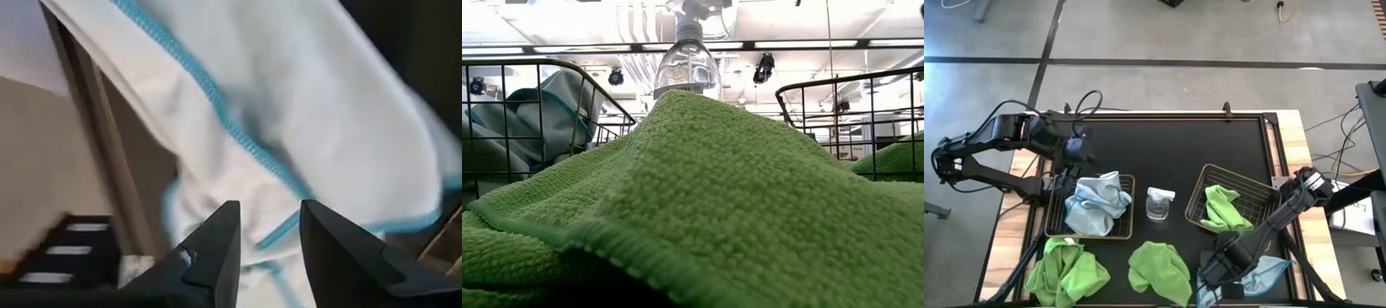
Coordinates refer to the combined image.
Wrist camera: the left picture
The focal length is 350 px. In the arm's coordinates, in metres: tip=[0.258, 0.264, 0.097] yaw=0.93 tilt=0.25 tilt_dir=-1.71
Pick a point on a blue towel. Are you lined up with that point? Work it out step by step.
Blue towel: pixel (296, 107)
Where the gripper would land: (301, 129)
Offset right in the image ≈ -0.004 m
Offset up in the image ≈ 0.010 m
Image right, in the arm's axes = (cos(yaw), sin(yaw)) = (cos(0.93), sin(0.93)) = (0.598, 0.802)
Image up, in the arm's axes = (-sin(yaw), cos(yaw)) = (-0.802, 0.598)
Move = offset right · image right + offset up · image up = -0.004 · (0.598, 0.802) + 0.010 · (-0.802, 0.598) = (-0.010, 0.003) m
New position = tip + move = (0.258, 0.264) + (-0.010, 0.003) = (0.248, 0.267) m
Length of the move = √((-0.010)² + 0.003²) = 0.010 m
Lined up (within 0.02 m)? 0.010 < 0.02, so yes
